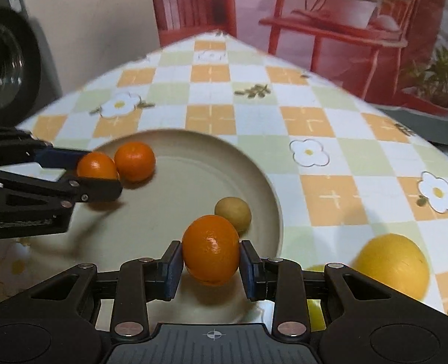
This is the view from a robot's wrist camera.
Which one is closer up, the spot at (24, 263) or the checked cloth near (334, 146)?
Looks like the spot at (24, 263).
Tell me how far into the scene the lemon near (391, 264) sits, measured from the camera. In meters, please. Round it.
Around 0.14 m.
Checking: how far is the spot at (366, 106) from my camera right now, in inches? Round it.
I'd say 13 in.
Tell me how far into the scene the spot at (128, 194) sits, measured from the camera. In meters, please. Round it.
Roughly 0.23 m.
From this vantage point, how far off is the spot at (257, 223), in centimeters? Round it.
It's roughly 20 cm from the lens.
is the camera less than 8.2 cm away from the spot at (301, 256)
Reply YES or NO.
NO
